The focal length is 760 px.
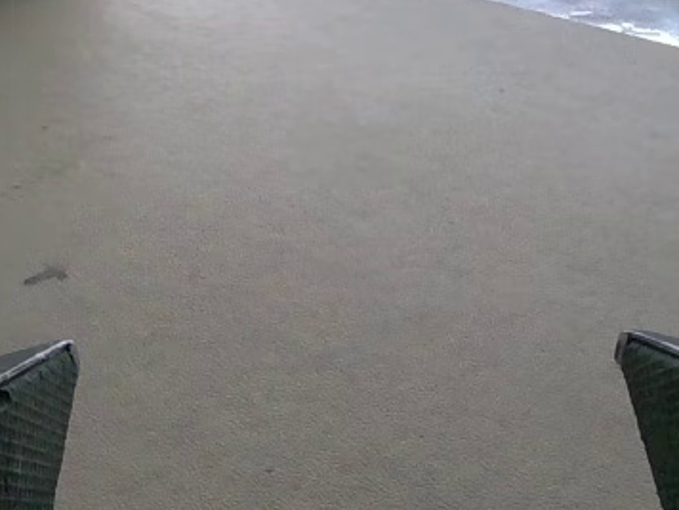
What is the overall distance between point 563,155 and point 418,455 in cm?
9.2

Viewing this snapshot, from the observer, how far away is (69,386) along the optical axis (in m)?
0.095

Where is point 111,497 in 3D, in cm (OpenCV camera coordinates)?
(-3.5, 3.8, 11.3)

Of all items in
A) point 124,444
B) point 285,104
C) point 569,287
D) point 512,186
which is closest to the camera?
point 124,444

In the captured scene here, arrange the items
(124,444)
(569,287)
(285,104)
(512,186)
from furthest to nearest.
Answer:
(285,104) → (512,186) → (569,287) → (124,444)

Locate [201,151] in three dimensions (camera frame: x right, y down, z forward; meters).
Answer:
(-0.035, -0.026, 0.187)

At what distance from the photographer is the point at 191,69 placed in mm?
219

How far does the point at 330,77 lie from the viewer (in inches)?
8.46

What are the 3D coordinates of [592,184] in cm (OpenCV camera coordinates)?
(5.6, -1.6, 17.4)

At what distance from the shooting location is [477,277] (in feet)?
0.495

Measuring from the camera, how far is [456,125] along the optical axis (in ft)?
0.638

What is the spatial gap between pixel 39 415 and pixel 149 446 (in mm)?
39

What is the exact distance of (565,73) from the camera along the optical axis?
0.214m

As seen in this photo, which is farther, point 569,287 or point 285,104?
point 285,104

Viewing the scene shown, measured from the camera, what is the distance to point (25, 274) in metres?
0.152

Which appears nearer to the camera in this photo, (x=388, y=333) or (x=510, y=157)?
(x=388, y=333)

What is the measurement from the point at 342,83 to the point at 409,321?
0.304 feet

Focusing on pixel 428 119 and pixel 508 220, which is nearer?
pixel 508 220

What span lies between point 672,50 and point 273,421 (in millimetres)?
168

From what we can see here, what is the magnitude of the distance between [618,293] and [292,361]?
6.4cm

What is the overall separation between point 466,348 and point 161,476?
0.058m

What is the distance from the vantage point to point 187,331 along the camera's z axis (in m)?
0.140

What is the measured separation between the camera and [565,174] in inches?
6.97
